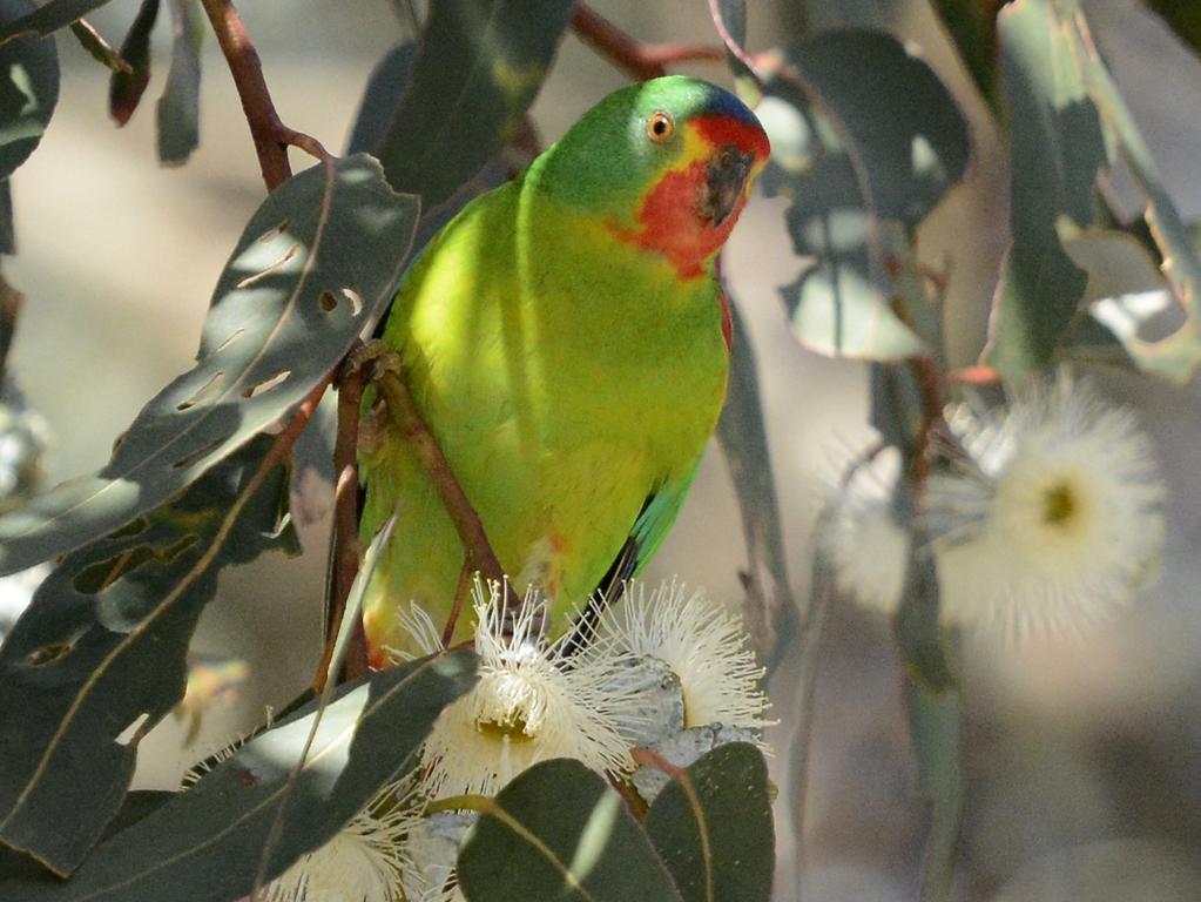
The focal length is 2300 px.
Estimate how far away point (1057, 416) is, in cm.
53.0
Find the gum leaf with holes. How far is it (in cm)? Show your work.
Pixel: (859, 184)
Endpoints: (852, 29), (868, 358)
Span in pixels = sqrt((868 - 852)^2 + (358 - 29)^2) = 329 px
Actual span: about 7.1 cm
Distance from the camera = focal length * actual span / span in pixels = 2300 * 7.1 / 329 = 49.6 cm
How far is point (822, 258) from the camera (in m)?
0.491
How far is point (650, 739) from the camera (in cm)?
40.1
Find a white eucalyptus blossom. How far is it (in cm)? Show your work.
Pixel: (1046, 512)
Endpoints: (982, 623), (1108, 404)
Span in pixels = sqrt((1108 - 982)^2 + (623 - 404)^2) = 253 px
Actual span: about 5.8 cm
Distance from the camera = focal length * actual span / span in pixels = 2300 * 5.8 / 253 = 52.7 cm
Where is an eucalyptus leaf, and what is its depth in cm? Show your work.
Pixel: (757, 499)
Endpoints: (731, 302), (771, 670)
Span in pixels = sqrt((771 - 731)^2 + (670 - 302)^2) = 370 px
Actual span: about 8.6 cm
Distance from the camera = focal length * actual span / span in pixels = 2300 * 8.6 / 370 = 53.5 cm
